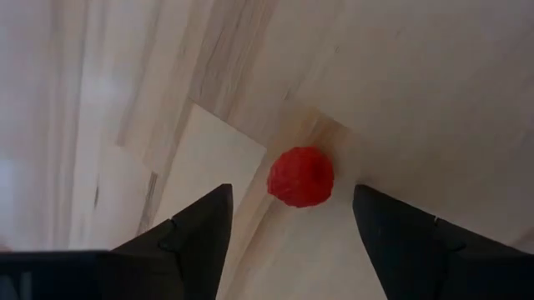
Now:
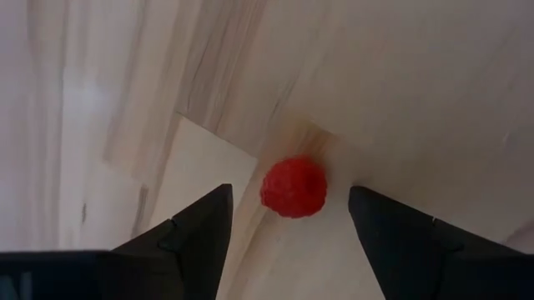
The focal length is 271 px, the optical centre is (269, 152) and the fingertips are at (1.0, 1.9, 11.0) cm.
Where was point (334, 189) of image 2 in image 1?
[341, 180]
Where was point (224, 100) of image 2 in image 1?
[236, 88]
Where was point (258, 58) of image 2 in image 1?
[270, 49]
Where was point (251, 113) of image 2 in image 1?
[262, 103]
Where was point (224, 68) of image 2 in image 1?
[238, 57]
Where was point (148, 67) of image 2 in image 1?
[163, 55]
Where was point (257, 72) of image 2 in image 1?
[269, 63]
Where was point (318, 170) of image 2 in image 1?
[326, 160]
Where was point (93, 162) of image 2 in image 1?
[106, 148]
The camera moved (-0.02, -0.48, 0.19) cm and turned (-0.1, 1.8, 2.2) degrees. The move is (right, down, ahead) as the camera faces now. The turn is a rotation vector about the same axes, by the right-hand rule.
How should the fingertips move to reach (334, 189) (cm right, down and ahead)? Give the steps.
In image 1: (341, 180)
Lens distortion: small
Without the rotation = (341, 180) rotated by (0.1, -1.8, -2.2) degrees = (333, 177)
Disparity in y = 177 − 189 = -12 px
Pixels from centre = 177 − 152 = 25 px
Depth = (focal length × move down − pixels from centre × move ahead) ÷ disparity = (271 × (-0.48) − 25 × 0.19) ÷ (-12) = (-130.08 − 4.75) ÷ (-12) = -134.83 ÷ (-12) = 11.2 cm
Right of the camera = (x − centre x) × depth ÷ focal length = (334 − 269) × 11.2 ÷ 271 = 2.7 cm
Down from the camera = (y − centre y) × depth ÷ focal length = (189 − 152) × 11.2 ÷ 271 = 1.5 cm
From the fingertips = (right, down, depth) − fingertips = (2.7, 1.5, 11.2) − (1.0, 1.9, 11.0) = (1.7, -0.4, 0.2) cm
Is that point where the fingertips would close? yes
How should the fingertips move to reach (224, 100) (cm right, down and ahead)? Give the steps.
In image 1: (236, 88)
Lens distortion: small
Without the rotation = (236, 88) rotated by (0.1, -1.8, -2.2) degrees = (225, 89)
Disparity in y = 89 − 100 = -11 px
Pixels from centre = 89 − 152 = -63 px
Depth = (focal length × move down − pixels from centre × move ahead) ÷ disparity = (271 × (-0.48) − (-63) × 0.19) ÷ (-11) = (-130.08 − (-11.97)) ÷ (-11) = -118.11 ÷ (-11) = 10.7 cm
Right of the camera = (x − centre x) × depth ÷ focal length = (224 − 269) × 10.7 ÷ 271 = -1.8 cm
Down from the camera = (y − centre y) × depth ÷ focal length = (100 − 152) × 10.7 ÷ 271 = -2.1 cm
From the fingertips = (right, down, depth) − fingertips = (-1.8, -2.1, 10.7) − (1.0, 1.9, 11.0) = (-2.8, -4.0, -0.3) cm
Is that point where the fingertips would close? no
